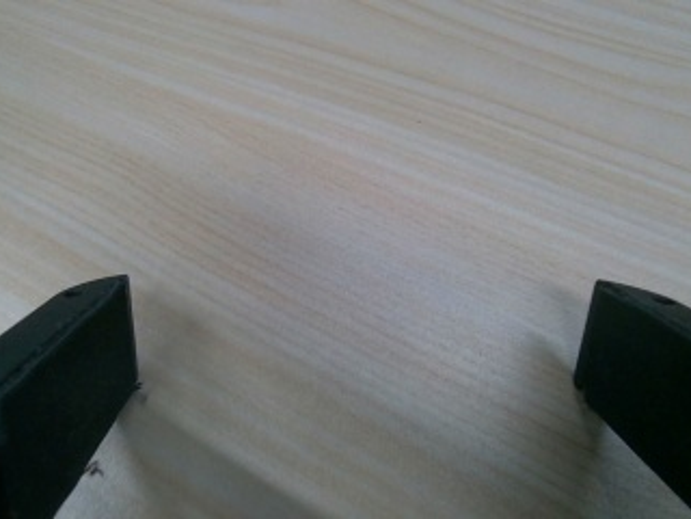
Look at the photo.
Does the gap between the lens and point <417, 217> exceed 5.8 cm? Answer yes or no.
Yes

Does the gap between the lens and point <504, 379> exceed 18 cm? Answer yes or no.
No

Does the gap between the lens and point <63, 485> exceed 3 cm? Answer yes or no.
Yes

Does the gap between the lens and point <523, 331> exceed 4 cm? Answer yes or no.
Yes

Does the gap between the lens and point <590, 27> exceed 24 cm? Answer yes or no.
No

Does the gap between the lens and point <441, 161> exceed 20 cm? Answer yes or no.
No

